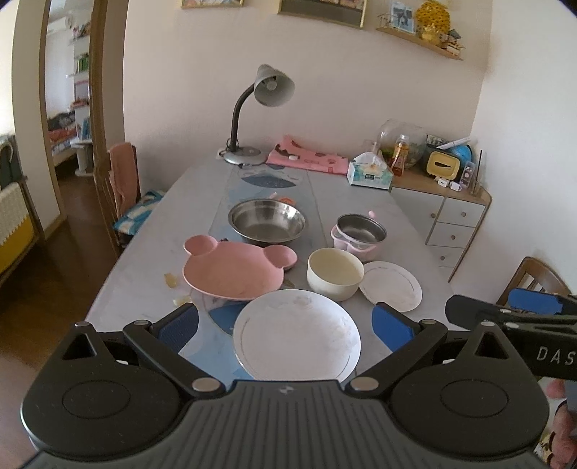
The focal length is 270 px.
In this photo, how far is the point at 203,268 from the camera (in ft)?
1.76

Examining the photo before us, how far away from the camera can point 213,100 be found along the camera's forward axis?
3.666 feet

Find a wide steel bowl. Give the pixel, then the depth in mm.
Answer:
(267, 220), 688 mm

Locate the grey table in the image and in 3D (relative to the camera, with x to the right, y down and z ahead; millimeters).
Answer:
(144, 267), at (-306, 58, 525)

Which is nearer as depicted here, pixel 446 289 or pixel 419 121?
pixel 446 289

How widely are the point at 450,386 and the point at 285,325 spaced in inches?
16.18

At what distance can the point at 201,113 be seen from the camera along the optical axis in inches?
45.20

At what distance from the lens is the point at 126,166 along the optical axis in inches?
43.73

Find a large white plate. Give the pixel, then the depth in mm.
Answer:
(296,333), 439 mm

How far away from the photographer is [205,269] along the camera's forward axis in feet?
1.76

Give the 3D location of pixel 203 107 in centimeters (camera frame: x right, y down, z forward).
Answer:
(-39.1, -63.2, 113.1)

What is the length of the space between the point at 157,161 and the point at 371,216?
1146 millimetres

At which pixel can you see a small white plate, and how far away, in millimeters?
[391,284], 574 millimeters

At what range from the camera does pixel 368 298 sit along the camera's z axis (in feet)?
1.74

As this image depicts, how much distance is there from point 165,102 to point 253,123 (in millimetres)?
457

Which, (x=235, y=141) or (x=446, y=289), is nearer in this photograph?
(x=446, y=289)

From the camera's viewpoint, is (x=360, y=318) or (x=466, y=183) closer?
(x=360, y=318)

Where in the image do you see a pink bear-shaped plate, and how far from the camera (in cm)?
[234, 271], 55.3 cm

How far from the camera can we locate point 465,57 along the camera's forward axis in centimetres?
93.0

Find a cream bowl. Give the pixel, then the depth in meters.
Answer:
[335,272], 0.559 meters

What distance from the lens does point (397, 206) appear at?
36.09 inches

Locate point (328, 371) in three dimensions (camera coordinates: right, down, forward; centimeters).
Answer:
(6.7, 20.3, 38.0)

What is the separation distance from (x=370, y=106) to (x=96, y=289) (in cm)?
182.4
